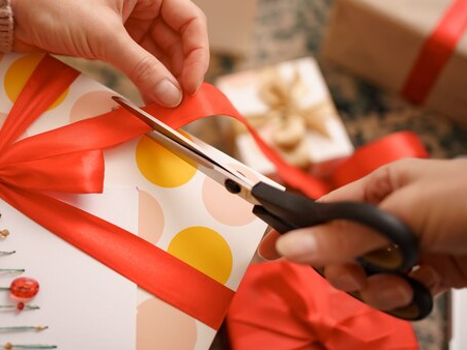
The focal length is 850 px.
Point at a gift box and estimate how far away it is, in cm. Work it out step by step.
Position in the image: (287, 117)
Opposite edges: (227, 75), (342, 158)
Apparent span = sqrt((342 - 227)**2 + (158 - 75)**2) = 142 px
Physical span ~ 10.5 cm
Distance from the camera = focal length * physical span / apparent span = 850 * 10.5 / 142 = 62.9 cm
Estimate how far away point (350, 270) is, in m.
0.432
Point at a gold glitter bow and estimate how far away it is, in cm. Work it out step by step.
Position in the image: (290, 116)
Opposite edges: (272, 68), (308, 166)
Apparent span = sqrt((308 - 272)**2 + (166 - 68)**2) = 104 px
Physical span ~ 7.6 cm
Distance from the camera = focal length * physical span / apparent span = 850 * 7.6 / 104 = 62.1 cm
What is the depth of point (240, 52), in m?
0.696
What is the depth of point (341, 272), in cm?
43.4
